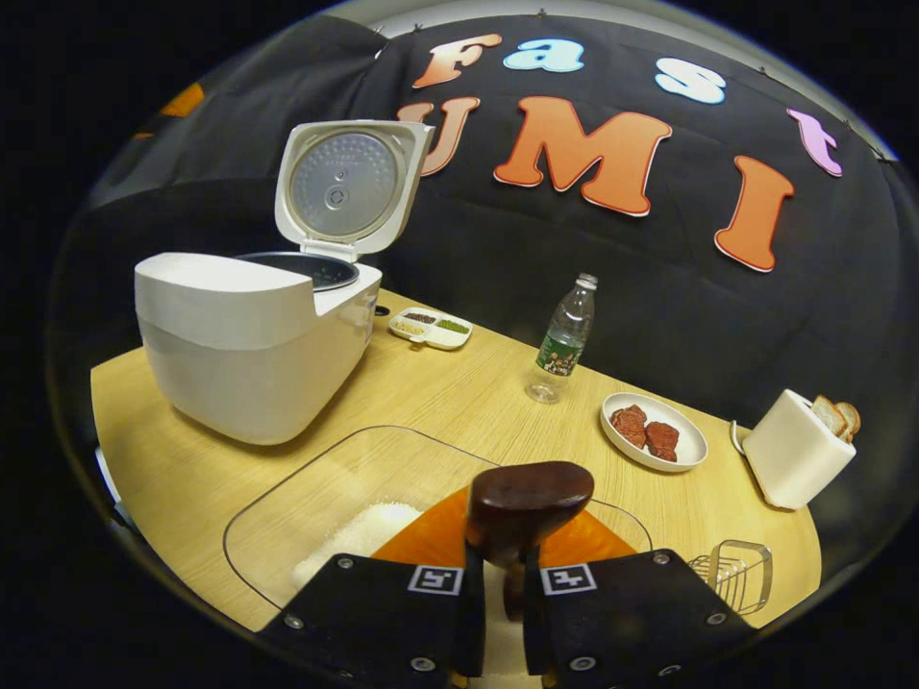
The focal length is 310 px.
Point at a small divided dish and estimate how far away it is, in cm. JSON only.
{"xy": [413, 325], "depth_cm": 60.5}
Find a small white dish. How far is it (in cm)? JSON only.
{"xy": [661, 413], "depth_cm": 46.7}
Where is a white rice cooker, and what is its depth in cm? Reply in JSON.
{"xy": [255, 320], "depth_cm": 14.5}
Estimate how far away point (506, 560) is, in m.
0.083
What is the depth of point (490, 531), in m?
0.074
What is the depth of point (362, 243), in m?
0.375
